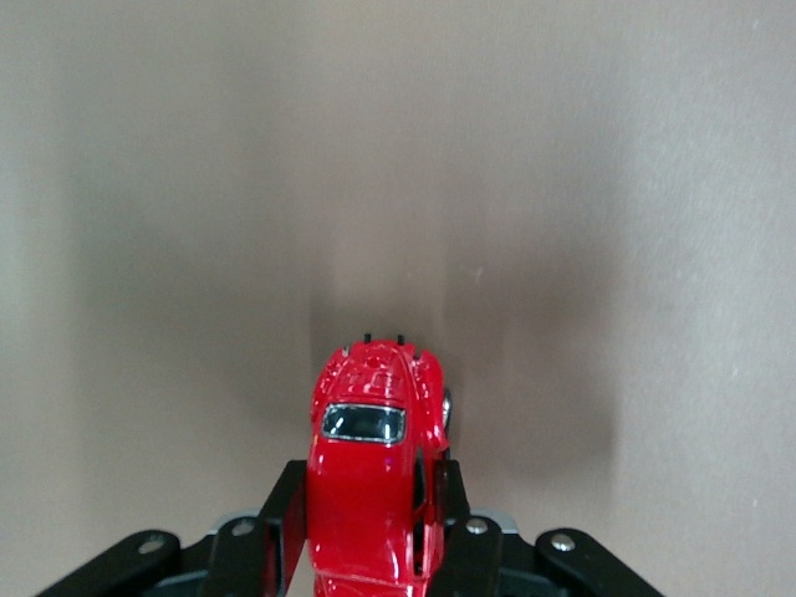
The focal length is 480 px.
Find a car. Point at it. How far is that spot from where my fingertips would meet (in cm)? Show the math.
Where the fingertips would meet: pixel (371, 486), depth ≈ 16.4 cm
Car: pixel (379, 411), depth ≈ 13.8 cm
Ahead = object depth - fingertip depth = 13.8 - 16.4 = -2.6 cm
Right of the fingertips ≈ 0.4 cm
Down from the fingertips ≈ -3.2 cm
Total distance = sqrt(ahead^2 + right^2 + down^2) = sqrt((-2.6)^2 + 0.4^2 + (-3.2)^2) = 4.1 cm
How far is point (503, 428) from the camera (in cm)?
16.8
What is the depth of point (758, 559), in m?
0.148
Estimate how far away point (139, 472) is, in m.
0.223
